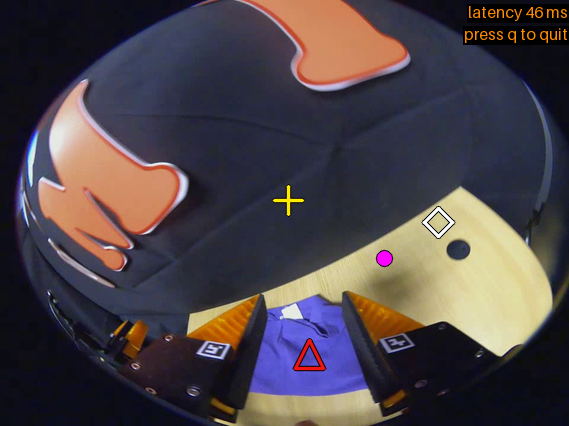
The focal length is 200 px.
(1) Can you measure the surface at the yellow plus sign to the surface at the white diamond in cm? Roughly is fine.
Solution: 37 centimeters
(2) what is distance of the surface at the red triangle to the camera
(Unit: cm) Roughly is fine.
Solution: 28 centimeters
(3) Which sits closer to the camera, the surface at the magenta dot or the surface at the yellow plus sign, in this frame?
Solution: the surface at the yellow plus sign
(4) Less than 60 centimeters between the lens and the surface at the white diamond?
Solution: yes
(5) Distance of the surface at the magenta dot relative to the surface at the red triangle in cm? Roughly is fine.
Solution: 29 centimeters
